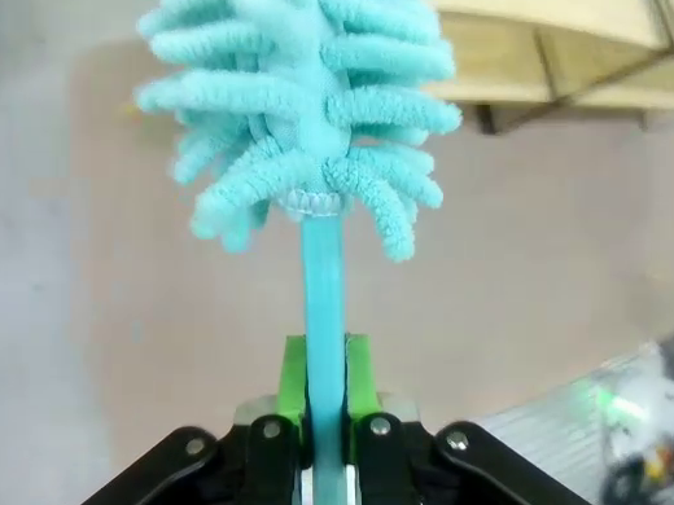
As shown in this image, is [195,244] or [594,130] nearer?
[195,244]

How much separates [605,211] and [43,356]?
916 mm

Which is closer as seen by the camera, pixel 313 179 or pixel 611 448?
pixel 313 179

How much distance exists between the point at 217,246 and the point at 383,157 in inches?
19.05

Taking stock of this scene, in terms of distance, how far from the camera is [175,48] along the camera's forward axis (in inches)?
3.44

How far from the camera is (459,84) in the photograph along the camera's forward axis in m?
0.479

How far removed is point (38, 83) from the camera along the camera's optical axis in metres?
0.537

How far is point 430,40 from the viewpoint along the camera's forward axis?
97mm

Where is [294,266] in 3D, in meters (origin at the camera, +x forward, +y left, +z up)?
(0.586, 0.052, -0.017)

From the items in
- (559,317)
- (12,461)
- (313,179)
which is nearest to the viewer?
(313,179)

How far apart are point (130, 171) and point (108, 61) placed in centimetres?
15.6

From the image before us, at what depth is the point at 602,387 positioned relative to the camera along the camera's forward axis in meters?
0.904

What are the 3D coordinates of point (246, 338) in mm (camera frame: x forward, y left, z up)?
(568, 111, -107)

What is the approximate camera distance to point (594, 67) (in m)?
0.537

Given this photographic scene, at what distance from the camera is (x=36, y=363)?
542 millimetres

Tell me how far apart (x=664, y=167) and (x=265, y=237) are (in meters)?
0.797

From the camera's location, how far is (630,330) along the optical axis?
75.0 cm

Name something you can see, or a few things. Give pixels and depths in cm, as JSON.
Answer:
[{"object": "turquoise fluffy duster", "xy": [301, 73], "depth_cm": 9.0}]
